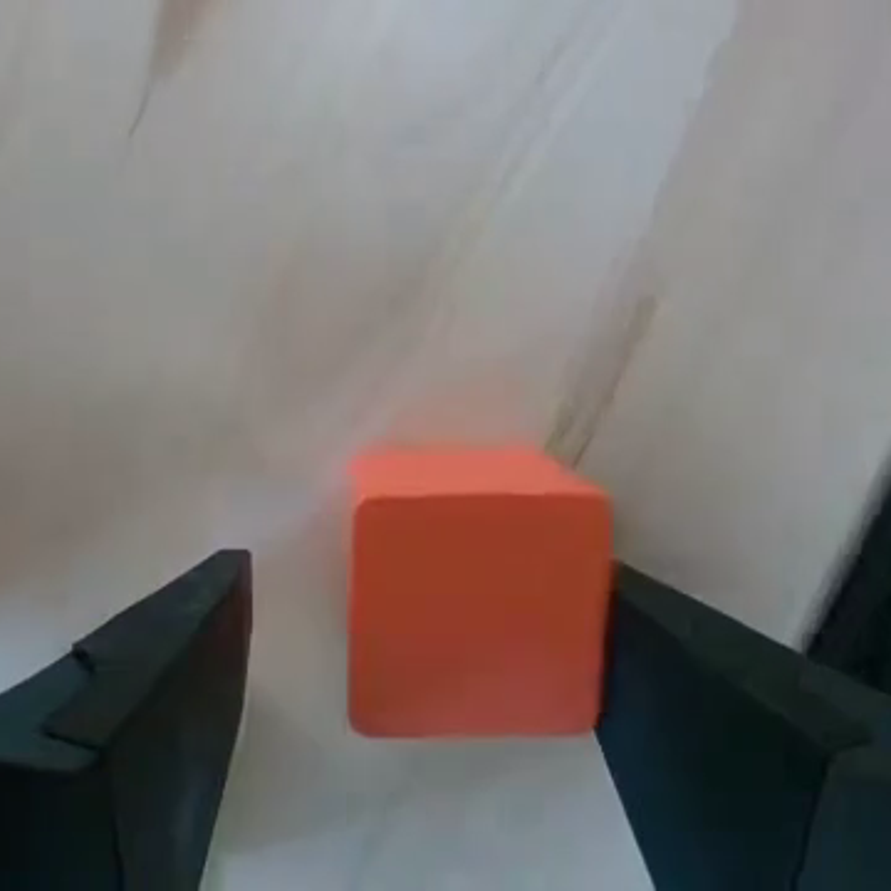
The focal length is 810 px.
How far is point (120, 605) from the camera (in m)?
0.12
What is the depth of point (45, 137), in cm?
10.9
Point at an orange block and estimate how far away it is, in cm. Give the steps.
Position in the image: (481, 528)
Endpoints: (352, 592), (610, 592)
Size in the image = 610 − 352 = 258 px
Real size ≈ 2.9 cm
Depth = focal length × real size / size in the image = 810 × 2.9 / 258 = 9.1 cm
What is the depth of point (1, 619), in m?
0.12
